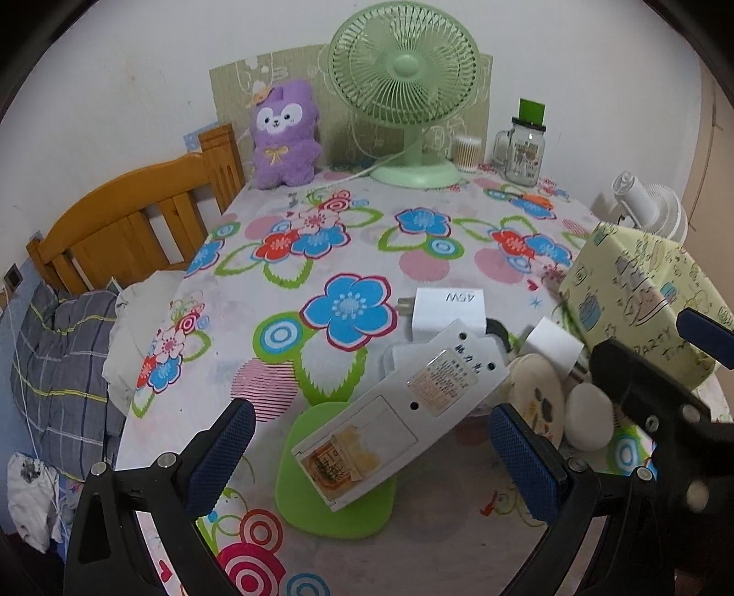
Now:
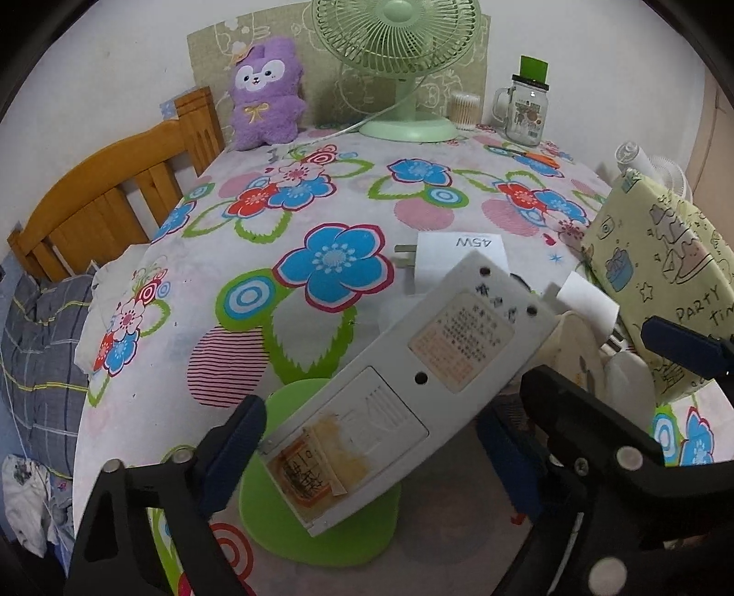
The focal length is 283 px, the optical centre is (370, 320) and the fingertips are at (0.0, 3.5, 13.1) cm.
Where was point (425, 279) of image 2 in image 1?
[420, 327]
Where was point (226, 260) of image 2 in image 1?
[258, 301]
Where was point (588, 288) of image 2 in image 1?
[555, 332]
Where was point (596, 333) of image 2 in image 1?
[557, 369]
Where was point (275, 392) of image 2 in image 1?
[305, 411]
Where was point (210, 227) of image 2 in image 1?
[240, 268]
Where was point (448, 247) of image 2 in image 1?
[439, 302]
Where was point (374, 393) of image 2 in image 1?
[383, 413]
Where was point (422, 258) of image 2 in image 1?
[419, 311]
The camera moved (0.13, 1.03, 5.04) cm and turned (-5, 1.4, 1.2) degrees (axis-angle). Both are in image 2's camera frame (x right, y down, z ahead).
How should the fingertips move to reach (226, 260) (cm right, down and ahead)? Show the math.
Same point in image 1: (258, 301)
Lens distortion: too large to triangulate
Depth by eye: about 20.6 cm
Right of the camera: about -11.7 cm
Down from the camera: about -4.9 cm
Offset = (right, down, depth) - fingertips = (-11.7, -4.9, 20.6) - (0.0, 3.5, 13.1) = (-11.7, -8.4, 7.5) cm
Between the fingers? no
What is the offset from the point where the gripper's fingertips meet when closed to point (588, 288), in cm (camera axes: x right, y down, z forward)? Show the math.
Same point in image 1: (555, 332)
Lens distortion: too large to triangulate
Depth by eye: about 14.6 cm
Right of the camera: about 14.5 cm
Down from the camera: about -2.1 cm
Offset = (right, down, depth) - fingertips = (14.5, -2.1, 14.6) - (0.0, 3.5, 13.1) = (14.5, -5.6, 1.5) cm
Between the fingers? no
